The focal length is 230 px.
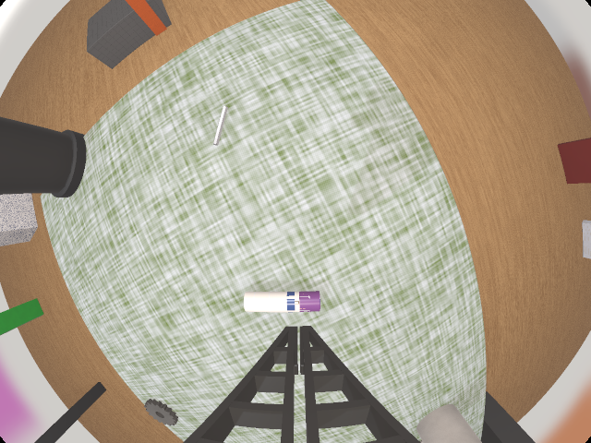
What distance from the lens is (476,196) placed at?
3.400 feet

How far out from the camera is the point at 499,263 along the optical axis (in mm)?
1063

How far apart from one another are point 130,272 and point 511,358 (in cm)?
264.1

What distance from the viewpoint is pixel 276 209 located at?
0.19 metres

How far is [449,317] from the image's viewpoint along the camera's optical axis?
7.85 inches

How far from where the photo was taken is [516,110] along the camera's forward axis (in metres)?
0.98

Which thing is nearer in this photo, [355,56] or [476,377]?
[355,56]

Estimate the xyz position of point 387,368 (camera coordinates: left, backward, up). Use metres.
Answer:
(-0.103, -0.204, -0.166)

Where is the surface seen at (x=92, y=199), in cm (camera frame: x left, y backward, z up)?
(24.2, -19.4, 2.6)

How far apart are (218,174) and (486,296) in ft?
5.56

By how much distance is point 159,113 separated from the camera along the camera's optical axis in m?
0.19

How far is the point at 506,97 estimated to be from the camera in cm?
97.8

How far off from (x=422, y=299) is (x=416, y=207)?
95mm

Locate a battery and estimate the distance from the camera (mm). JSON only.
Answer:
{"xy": [282, 301], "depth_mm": 181}

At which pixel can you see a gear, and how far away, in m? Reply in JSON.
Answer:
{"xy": [162, 408], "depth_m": 0.204}

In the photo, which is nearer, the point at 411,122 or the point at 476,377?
the point at 411,122

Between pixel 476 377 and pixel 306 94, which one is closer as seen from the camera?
pixel 306 94

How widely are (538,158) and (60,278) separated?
13.115 ft

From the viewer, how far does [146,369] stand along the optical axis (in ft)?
0.69
